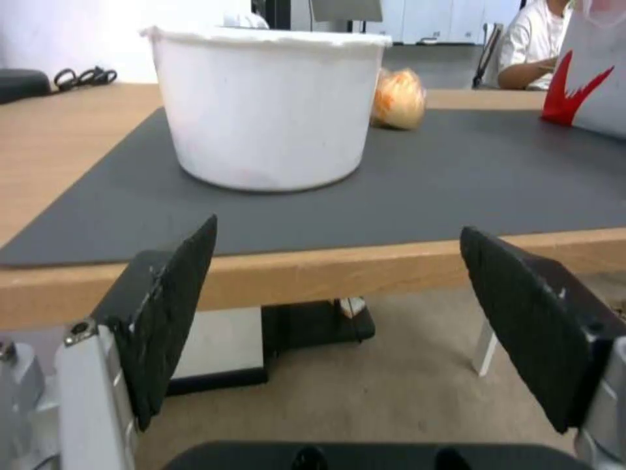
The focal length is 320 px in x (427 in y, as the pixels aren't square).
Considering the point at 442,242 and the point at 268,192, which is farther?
the point at 268,192

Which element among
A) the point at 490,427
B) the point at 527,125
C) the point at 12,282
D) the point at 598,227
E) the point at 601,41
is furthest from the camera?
the point at 490,427

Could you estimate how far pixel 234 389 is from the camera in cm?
109.7

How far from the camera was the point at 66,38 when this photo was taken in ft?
2.293

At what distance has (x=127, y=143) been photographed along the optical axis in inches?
14.46

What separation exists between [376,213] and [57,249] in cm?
22.7

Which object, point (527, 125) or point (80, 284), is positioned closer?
point (80, 284)

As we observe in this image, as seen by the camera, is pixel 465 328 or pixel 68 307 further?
pixel 465 328

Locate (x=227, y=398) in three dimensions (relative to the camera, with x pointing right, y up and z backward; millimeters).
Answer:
(-291, -415, -1067)

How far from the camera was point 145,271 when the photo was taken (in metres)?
0.092

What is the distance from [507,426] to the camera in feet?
3.414

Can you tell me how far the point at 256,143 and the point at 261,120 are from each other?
0.016 metres

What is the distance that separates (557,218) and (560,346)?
23.8cm

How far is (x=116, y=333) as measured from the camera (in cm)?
7.7

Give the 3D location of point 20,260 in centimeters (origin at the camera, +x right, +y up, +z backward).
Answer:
(-18.2, -1.2, -19.4)

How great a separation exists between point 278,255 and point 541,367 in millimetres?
157

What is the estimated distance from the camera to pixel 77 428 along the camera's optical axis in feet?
0.197

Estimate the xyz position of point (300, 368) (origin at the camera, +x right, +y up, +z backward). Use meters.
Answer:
(-0.047, -0.370, -1.171)

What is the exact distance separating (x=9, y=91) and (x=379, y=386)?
112.5cm

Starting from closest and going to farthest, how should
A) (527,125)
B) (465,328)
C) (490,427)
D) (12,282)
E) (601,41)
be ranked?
(12,282) < (601,41) < (527,125) < (490,427) < (465,328)

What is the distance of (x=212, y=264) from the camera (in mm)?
207

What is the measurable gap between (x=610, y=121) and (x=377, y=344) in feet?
3.128

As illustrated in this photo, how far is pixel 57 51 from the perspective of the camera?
703 millimetres
